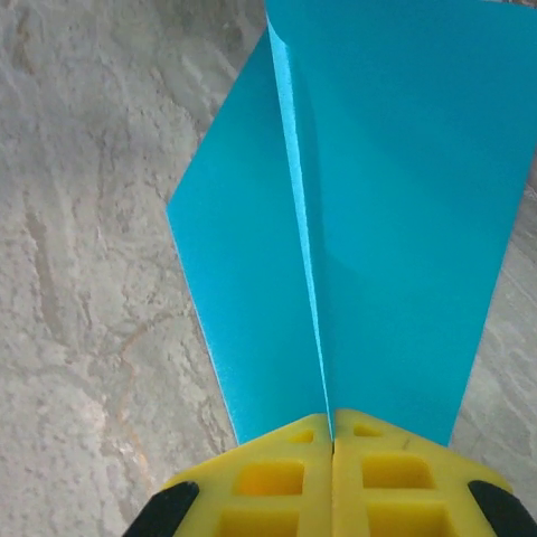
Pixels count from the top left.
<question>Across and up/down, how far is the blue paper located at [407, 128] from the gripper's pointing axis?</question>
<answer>Right 0.023 metres, up 0.054 metres.</answer>
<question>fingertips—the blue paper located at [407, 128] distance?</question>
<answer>Approximately 0.090 metres.</answer>
